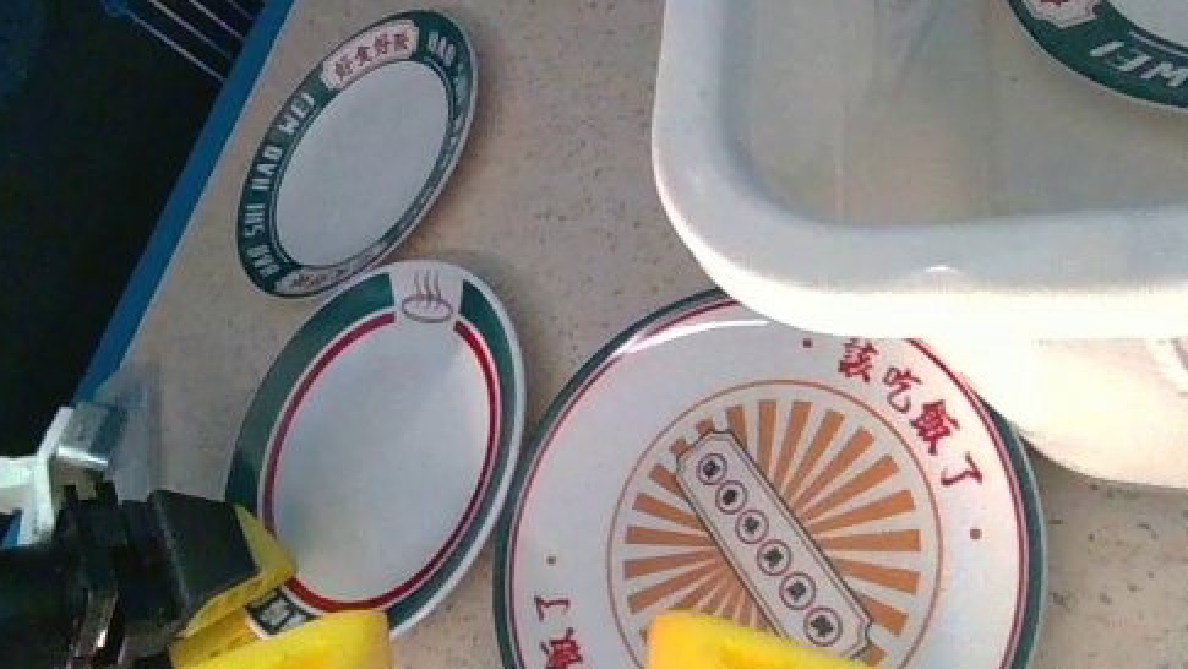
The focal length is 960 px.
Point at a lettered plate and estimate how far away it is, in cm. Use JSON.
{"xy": [740, 466], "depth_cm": 32.2}
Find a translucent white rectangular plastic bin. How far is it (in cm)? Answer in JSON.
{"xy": [1150, 329], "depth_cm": 11.4}
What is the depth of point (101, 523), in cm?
36.8
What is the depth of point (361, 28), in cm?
61.8
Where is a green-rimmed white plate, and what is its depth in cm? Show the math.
Position in the image: (356, 158)
Endpoints: (262, 288), (452, 21)
Apparent span = √((452 − 262)² + (288 − 21)²) = 328 px
Actual span ≈ 18.0 cm
Depth = focal length × actual span / apparent span = 960 × 18.0 / 328 = 52.7 cm
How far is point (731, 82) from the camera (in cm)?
16.6
